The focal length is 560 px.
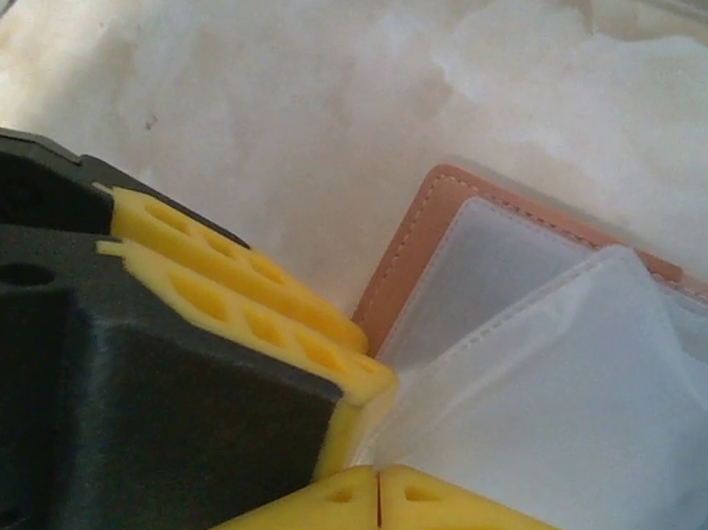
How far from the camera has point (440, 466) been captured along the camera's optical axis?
0.122 m

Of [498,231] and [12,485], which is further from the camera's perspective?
[498,231]

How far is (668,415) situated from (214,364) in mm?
86

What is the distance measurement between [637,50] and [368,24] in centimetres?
7.0

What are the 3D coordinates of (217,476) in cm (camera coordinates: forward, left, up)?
(7.3, 1.8, -2.8)

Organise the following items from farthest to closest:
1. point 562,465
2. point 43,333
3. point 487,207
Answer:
point 487,207, point 562,465, point 43,333

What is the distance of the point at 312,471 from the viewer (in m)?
0.082

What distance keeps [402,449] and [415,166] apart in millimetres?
69

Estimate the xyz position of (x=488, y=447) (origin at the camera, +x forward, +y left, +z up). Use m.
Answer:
(0.117, -0.029, -0.039)

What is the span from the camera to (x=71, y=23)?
0.221 metres

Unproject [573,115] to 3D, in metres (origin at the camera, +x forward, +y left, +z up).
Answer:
(0.125, -0.049, 0.034)

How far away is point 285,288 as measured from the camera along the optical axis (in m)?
0.117

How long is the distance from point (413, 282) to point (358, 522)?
0.073 meters

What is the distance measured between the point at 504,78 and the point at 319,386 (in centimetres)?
9.2

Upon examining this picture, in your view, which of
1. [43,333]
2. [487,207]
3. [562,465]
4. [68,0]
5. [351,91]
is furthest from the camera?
[68,0]

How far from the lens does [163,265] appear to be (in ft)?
0.269

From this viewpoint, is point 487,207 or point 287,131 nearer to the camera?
point 487,207

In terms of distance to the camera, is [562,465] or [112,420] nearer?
[112,420]

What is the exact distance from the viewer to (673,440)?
0.332 feet

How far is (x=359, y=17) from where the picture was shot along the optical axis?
157 mm

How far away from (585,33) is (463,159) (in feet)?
0.128

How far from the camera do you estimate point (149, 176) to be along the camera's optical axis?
0.607 feet

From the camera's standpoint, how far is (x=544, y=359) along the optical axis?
11.5 cm
